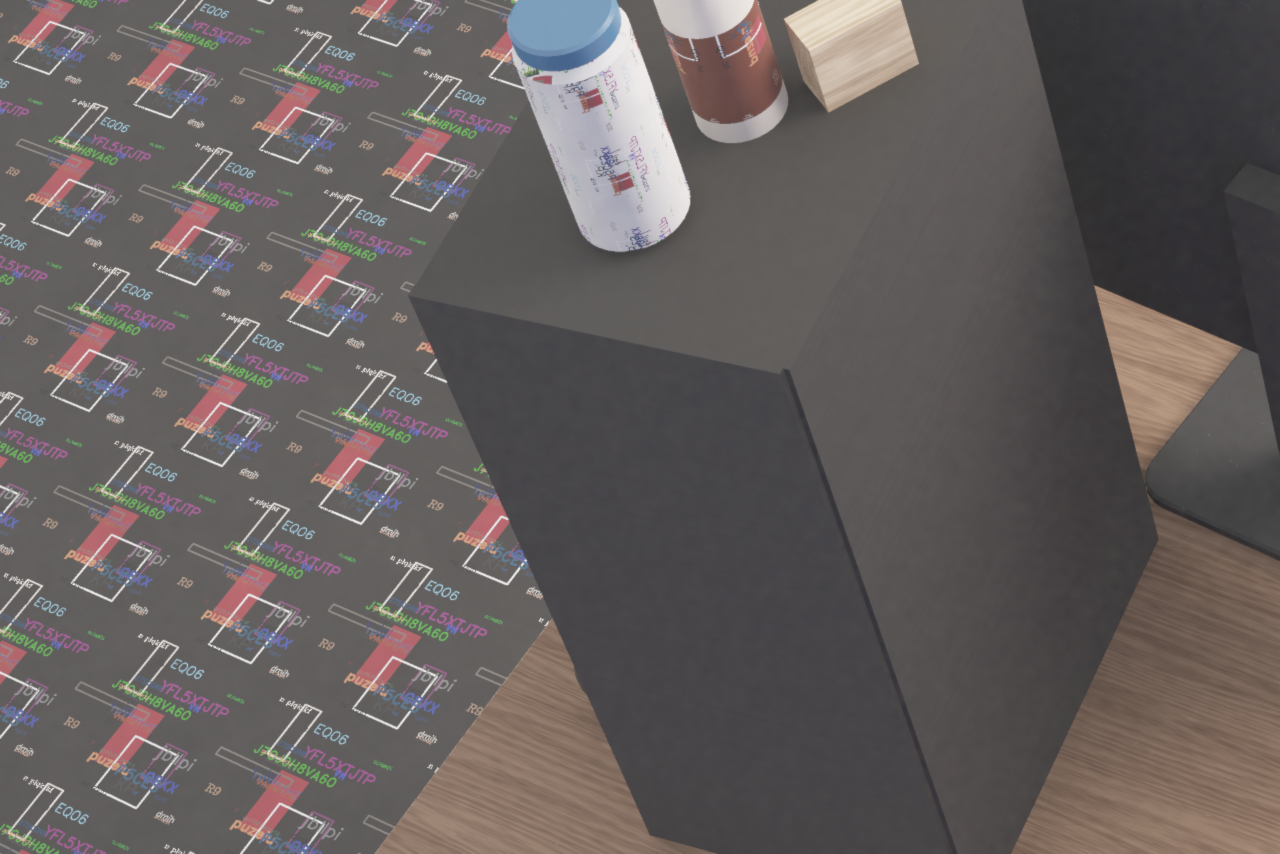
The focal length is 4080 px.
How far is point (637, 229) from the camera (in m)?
2.124
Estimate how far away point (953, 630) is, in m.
2.325
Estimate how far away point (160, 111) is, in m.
4.028
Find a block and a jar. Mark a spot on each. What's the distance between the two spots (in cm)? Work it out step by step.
Block: at (850, 46), depth ≈ 214.8 cm
Jar: at (599, 120), depth ≈ 206.2 cm
Difference across the image ≈ 13.9 cm
Depth difference = 214.8 - 206.2 = 8.6 cm
Distance = sqrt(difference across the image^2 + depth difference^2) = sqrt(13.9^2 + 8.6^2) = 16.3 cm
